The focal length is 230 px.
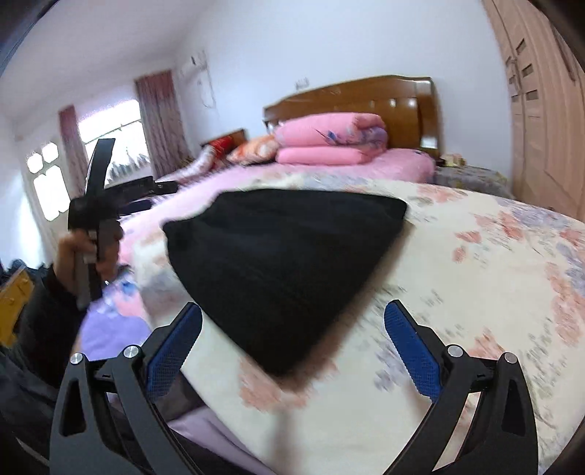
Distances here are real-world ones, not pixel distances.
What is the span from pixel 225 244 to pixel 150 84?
15.416 feet

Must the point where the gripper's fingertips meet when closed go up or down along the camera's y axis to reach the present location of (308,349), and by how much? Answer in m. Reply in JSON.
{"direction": "down", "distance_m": 0.049}

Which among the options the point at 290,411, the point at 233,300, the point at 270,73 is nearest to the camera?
the point at 290,411

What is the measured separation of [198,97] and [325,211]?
4002 millimetres

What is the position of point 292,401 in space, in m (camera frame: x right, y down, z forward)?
(0.000, 0.126, 0.148)

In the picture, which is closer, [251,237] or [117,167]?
[251,237]

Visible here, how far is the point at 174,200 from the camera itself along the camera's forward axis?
1.434 m

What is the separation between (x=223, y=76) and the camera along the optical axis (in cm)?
241.3

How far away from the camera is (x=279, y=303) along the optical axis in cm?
18.3

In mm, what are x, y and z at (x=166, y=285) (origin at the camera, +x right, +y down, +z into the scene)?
(-210, 71, 331)

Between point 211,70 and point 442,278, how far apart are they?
3713 millimetres

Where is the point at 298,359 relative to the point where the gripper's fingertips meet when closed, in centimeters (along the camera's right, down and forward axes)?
(0.3, 5.6, 3.3)

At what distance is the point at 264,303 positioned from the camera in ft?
0.611

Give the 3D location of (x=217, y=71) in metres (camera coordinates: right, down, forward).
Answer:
(-1.078, -2.446, 2.424)

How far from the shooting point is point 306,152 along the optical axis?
1366mm

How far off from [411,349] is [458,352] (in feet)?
0.073

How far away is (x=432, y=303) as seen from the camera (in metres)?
0.198

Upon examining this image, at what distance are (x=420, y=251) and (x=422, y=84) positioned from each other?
1580 mm

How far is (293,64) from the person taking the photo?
69.16 inches

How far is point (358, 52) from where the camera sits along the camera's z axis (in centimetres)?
131.9

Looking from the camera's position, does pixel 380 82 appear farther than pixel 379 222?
Yes

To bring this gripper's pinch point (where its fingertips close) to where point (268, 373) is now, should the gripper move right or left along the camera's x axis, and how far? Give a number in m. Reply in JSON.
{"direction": "left", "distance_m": 0.023}

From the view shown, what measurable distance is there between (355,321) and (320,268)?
0.064m

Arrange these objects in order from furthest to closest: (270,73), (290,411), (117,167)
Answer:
(117,167)
(270,73)
(290,411)

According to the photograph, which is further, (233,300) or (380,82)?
(380,82)

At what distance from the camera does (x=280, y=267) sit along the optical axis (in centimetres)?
21.6

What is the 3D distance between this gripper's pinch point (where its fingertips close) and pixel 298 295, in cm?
5.9
